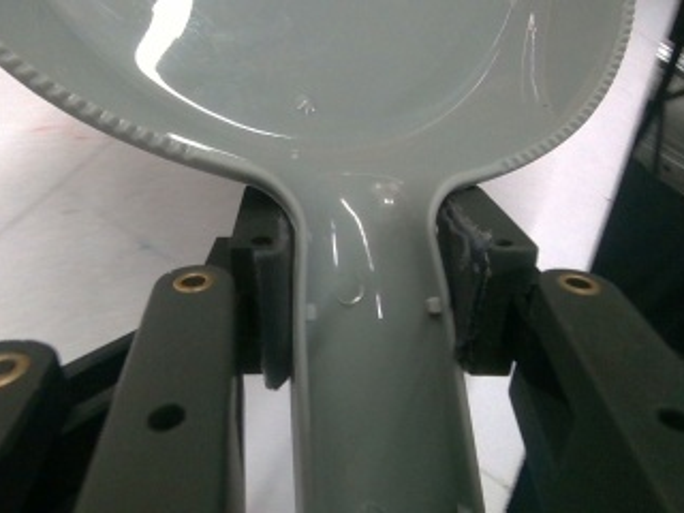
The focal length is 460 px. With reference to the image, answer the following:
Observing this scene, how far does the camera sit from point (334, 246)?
0.091 meters

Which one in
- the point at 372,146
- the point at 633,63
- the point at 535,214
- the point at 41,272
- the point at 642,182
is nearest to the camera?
the point at 372,146

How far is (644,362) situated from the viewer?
6.2cm

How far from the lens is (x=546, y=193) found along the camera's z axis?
219 millimetres

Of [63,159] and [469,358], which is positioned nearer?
[469,358]

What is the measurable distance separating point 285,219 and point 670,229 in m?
0.375

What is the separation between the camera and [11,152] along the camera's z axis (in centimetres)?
17.2

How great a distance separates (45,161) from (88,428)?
0.148m

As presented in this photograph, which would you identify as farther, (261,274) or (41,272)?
(41,272)

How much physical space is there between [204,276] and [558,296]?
58 millimetres

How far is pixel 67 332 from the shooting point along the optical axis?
0.485ft

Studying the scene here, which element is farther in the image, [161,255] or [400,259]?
[161,255]

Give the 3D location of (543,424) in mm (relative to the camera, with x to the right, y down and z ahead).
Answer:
(32, 27, 74)

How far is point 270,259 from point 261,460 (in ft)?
0.301

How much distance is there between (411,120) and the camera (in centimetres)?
11.6

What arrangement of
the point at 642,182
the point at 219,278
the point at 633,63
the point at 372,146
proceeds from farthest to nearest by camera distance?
the point at 642,182 > the point at 633,63 > the point at 372,146 > the point at 219,278

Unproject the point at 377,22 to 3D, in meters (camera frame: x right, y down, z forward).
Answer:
(0.009, -0.062, 0.123)

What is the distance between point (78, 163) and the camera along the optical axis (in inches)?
6.90

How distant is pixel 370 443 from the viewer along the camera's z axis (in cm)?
7.8

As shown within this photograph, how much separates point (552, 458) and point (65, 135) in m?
0.195

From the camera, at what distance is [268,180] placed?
89 millimetres

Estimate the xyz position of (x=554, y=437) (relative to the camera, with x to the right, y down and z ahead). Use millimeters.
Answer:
(32, 27, 70)

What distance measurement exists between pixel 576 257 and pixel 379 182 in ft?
0.473
